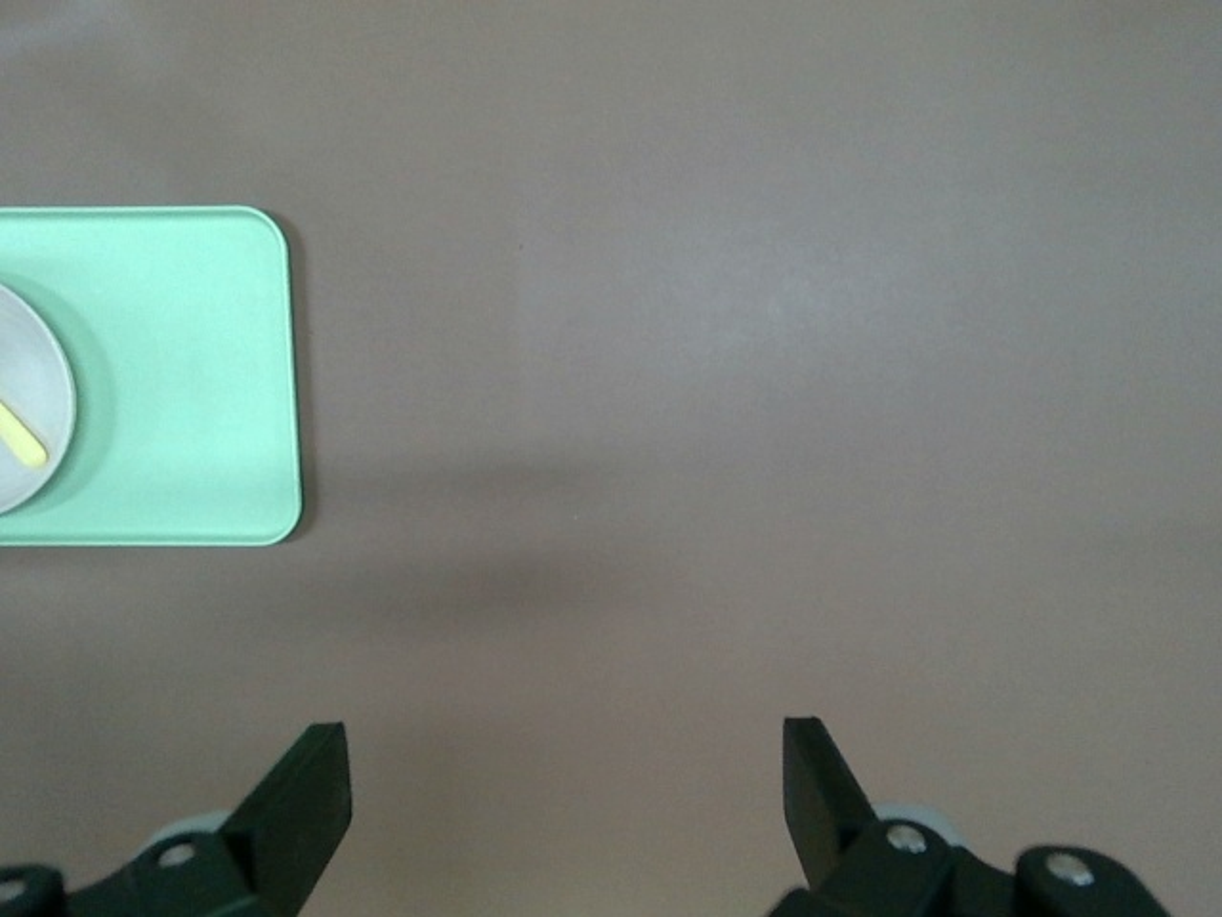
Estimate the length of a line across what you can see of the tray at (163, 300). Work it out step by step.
Physical size ~ 26.7 cm
Edges: (150, 209), (150, 543)
Apparent size = 543 - 209 = 334 px
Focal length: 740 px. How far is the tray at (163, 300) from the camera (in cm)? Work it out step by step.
Distance from the camera = focal length * physical size / apparent size = 740 * 26.7 / 334 = 59.2 cm
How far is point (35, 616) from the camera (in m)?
0.619
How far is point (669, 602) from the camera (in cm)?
60.2
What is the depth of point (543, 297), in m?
0.573
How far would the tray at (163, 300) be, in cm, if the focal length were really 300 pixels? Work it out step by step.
Distance from the camera = focal length * physical size / apparent size = 300 * 26.7 / 334 = 24.0 cm
